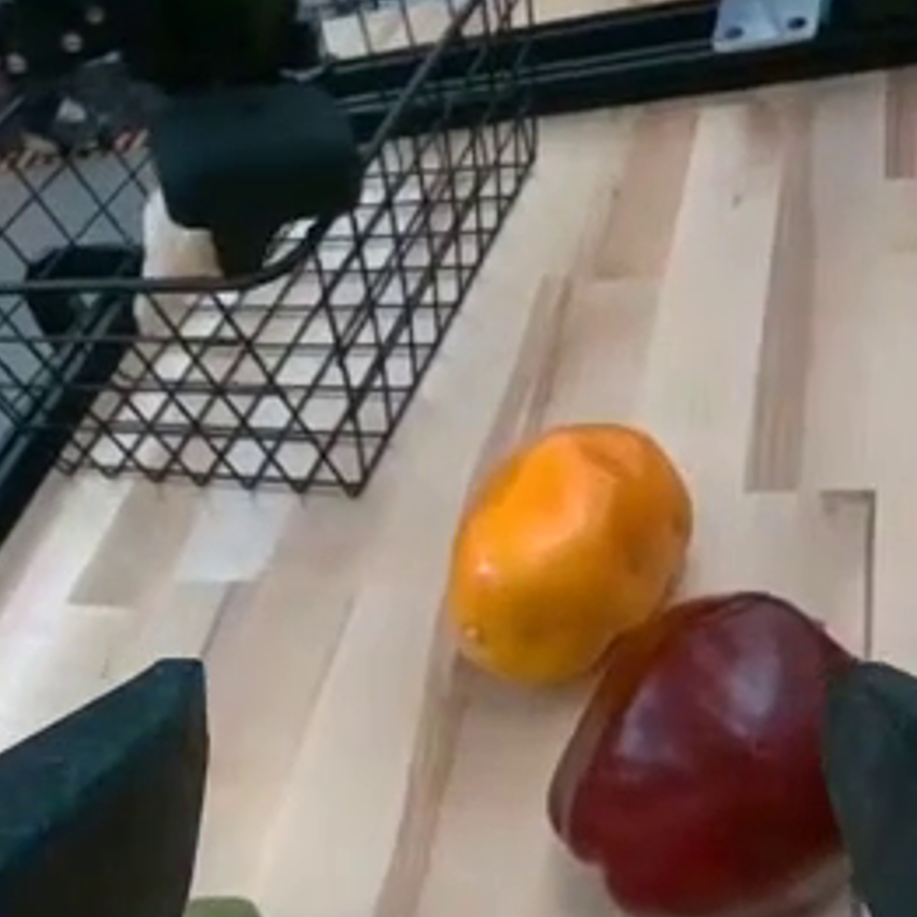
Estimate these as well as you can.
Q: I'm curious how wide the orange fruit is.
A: 73 mm
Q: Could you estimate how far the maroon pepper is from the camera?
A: 256 mm
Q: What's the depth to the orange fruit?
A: 324 mm
